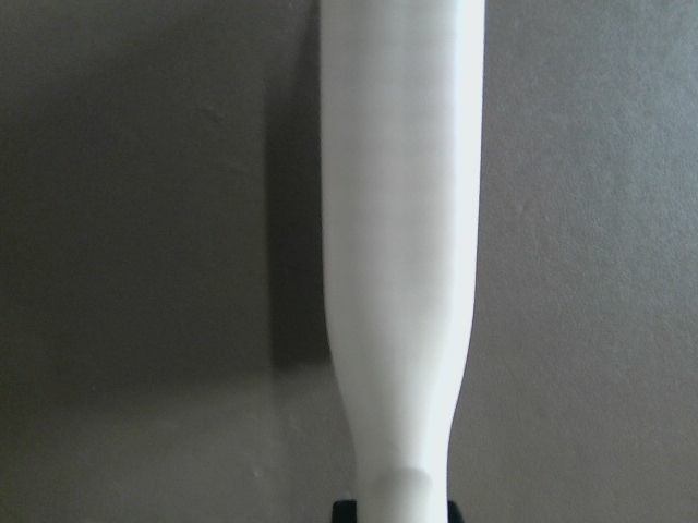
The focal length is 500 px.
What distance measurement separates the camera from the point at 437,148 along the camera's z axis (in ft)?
0.41

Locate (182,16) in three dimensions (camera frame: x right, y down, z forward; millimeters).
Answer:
(-59, -86, 178)

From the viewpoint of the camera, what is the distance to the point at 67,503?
0.19 meters

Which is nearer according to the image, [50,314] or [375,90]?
[375,90]

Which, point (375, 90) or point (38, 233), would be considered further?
point (38, 233)

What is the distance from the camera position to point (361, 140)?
12.5 cm

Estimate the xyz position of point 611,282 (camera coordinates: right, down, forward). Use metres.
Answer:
(0.100, 0.009, 0.193)

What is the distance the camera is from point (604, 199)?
0.19 metres

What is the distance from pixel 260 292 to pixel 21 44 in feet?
0.40

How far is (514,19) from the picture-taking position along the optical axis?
0.18 meters

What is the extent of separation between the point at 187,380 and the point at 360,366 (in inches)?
3.55

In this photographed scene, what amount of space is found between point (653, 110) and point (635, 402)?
113 mm

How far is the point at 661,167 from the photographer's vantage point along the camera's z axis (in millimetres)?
191

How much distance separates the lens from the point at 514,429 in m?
0.20

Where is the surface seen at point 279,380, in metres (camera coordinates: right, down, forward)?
(-0.026, 0.045, 0.188)

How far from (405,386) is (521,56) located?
13.3 centimetres

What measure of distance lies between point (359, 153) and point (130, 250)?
10.3 cm

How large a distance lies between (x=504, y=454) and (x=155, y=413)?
0.13 meters

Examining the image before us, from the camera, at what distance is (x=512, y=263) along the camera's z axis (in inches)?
7.50

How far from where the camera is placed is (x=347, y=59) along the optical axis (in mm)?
127

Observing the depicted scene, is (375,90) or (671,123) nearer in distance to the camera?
(375,90)
